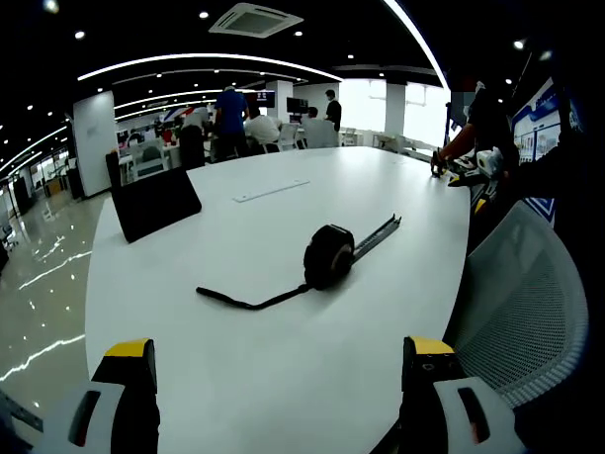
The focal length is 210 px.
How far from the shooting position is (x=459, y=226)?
52.9 centimetres

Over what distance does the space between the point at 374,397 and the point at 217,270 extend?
0.985ft

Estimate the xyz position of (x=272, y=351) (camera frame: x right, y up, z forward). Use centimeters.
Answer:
(-3.4, -14.5, 21.3)

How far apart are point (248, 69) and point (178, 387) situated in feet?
20.46

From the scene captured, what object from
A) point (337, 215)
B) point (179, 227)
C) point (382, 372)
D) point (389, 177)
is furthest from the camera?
point (389, 177)

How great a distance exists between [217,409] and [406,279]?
1.114 feet

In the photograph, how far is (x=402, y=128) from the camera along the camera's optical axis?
4816mm

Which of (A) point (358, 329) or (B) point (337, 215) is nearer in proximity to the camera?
(A) point (358, 329)

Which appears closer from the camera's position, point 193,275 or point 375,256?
point 193,275

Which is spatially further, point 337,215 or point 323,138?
point 323,138

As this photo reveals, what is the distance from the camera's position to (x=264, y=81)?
5.83m

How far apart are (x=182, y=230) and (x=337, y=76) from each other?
6.83m

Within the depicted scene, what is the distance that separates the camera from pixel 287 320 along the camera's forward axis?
25.4cm

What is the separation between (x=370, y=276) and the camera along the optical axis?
1.095 feet

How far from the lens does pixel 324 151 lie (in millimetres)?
1428

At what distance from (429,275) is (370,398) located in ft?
0.84

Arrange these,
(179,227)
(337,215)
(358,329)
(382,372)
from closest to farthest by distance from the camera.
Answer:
1. (382,372)
2. (358,329)
3. (179,227)
4. (337,215)

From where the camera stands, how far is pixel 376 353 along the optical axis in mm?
211

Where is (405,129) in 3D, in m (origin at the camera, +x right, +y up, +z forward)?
(2.829, 2.678, 4.779)

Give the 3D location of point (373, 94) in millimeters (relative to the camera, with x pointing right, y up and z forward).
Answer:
(2123, 3902, 5043)

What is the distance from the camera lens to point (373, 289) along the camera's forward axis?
30.8 cm

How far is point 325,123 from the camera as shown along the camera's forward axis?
1.81 meters

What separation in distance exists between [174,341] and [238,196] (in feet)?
1.59
